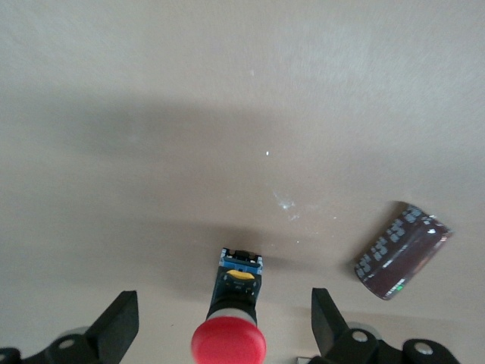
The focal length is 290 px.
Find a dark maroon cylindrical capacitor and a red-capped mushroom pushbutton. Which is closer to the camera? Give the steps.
Dark maroon cylindrical capacitor: pixel (401, 251), depth ≈ 18.4 cm
Red-capped mushroom pushbutton: pixel (230, 334), depth ≈ 14.6 cm
Comparison: 14.6 < 18.4
Closer to the camera: red-capped mushroom pushbutton
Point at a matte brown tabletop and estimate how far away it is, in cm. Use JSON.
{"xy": [242, 114], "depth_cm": 18.6}
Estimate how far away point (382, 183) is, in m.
0.196
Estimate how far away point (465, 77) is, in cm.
17.5
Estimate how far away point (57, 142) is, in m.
0.196
